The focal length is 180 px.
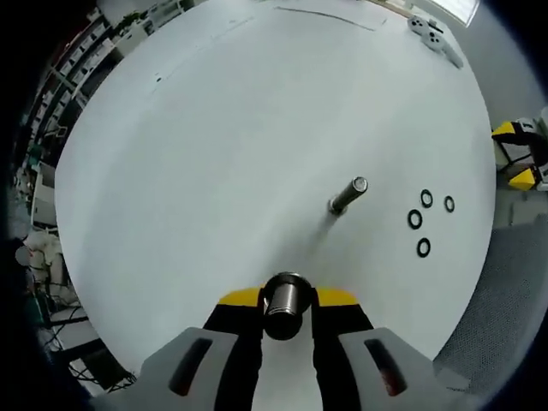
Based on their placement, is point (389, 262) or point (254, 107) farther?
point (254, 107)

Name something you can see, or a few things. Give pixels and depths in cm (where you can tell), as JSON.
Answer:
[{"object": "threaded stud", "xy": [347, 195], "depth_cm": 10.2}, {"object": "short threaded metal cylinder", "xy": [286, 301], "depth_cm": 8.0}, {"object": "white game controller", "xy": [435, 36]}]

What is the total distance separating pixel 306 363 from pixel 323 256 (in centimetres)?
10.9

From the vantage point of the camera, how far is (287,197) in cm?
15.0

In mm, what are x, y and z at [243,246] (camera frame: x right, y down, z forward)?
(-33, 31, 145)

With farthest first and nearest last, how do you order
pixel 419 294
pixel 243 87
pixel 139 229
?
pixel 243 87, pixel 139 229, pixel 419 294

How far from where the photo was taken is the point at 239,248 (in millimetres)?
145

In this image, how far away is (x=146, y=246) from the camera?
151mm

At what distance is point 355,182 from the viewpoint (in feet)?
0.287

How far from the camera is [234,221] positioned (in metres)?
0.149

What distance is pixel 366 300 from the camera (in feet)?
0.429

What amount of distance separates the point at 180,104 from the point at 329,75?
193 mm

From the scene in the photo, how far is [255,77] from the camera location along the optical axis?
17.8 centimetres

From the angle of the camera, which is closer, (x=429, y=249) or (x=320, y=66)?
(x=429, y=249)

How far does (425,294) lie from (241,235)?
0.191m

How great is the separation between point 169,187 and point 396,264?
0.232m

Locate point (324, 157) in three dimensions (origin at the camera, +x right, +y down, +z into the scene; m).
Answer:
(0.036, -0.045, 0.154)

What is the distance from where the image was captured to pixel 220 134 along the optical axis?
6.50 inches
